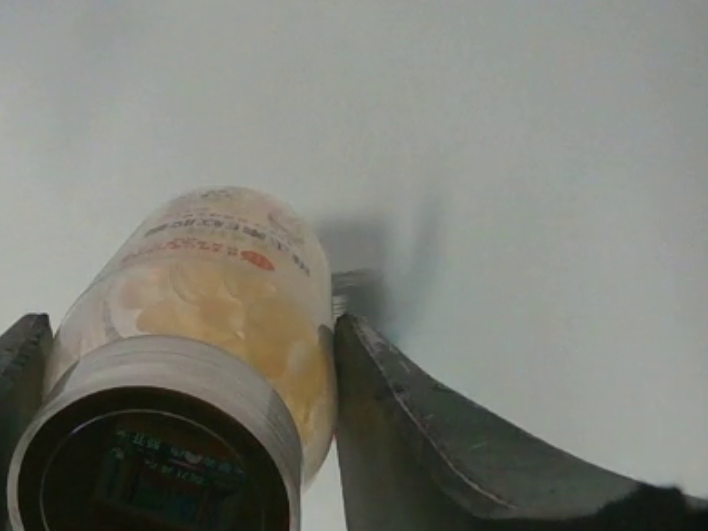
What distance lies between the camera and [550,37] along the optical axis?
0.352 m

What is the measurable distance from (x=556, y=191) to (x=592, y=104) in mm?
39

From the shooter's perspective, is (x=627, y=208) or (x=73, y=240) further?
(x=73, y=240)

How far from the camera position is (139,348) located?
10.3 cm

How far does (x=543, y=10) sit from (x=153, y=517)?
0.310 m

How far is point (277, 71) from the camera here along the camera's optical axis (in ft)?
1.240

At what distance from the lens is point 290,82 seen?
37.6 cm

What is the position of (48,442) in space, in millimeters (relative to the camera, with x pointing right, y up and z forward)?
(-40, -23, 97)

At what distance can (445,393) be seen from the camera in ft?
0.350

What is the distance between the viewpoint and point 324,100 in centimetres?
37.2

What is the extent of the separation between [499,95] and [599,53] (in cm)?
4.2

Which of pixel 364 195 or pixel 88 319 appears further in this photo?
pixel 364 195

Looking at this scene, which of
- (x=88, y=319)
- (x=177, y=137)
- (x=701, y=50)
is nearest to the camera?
(x=88, y=319)

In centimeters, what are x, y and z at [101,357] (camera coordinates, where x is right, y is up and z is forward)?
(-3.4, -1.3, 10.3)

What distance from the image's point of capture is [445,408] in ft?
0.335

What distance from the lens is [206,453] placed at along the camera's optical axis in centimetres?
9.8

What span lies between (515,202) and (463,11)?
0.293 feet
